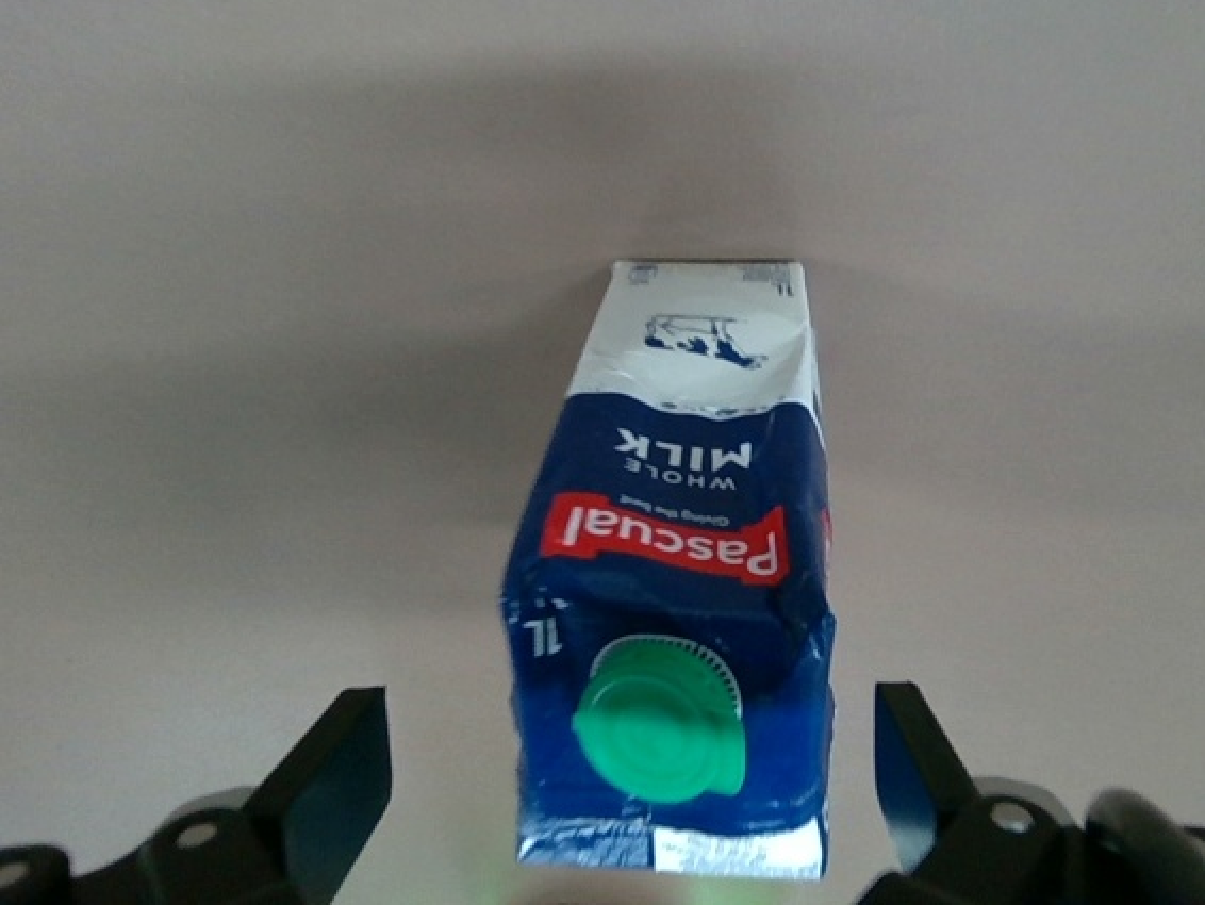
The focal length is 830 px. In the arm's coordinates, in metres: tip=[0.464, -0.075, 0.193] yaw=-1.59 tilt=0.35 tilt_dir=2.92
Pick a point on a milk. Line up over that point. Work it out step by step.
Milk: at (682, 586)
Where the gripper would land: (632, 697)
Gap right in the picture ≈ 0.009 m
Gap up in the picture ≈ 0.015 m
Picture right, in the arm's axes = (cos(yaw), sin(yaw)) = (cos(-1.59), sin(-1.59)) = (-0.019, -1.000)
Picture up, in the arm's axes = (-sin(yaw), cos(yaw)) = (1.000, -0.019)
Move = gap right * picture right + gap up * picture up = 0.009 * (-0.019, -1.000) + 0.015 * (1.000, -0.019) = (0.015, -0.009) m
Target = tip + move = (0.464, -0.075) + (0.015, -0.009) = (0.479, -0.084) m
Length of the move = sqrt(0.015^2 + (-0.009)^2) = 0.017 m
Lined up to begin with (within 0.02 m)? 0.017 < 0.02, so yes
